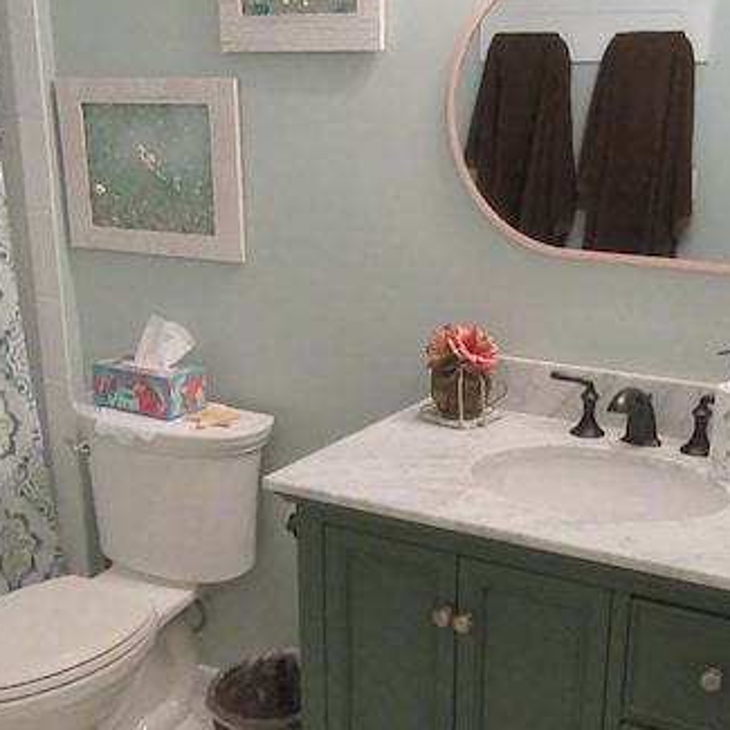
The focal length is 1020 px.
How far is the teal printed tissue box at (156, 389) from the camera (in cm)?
219.9
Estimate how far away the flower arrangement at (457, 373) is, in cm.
187.3
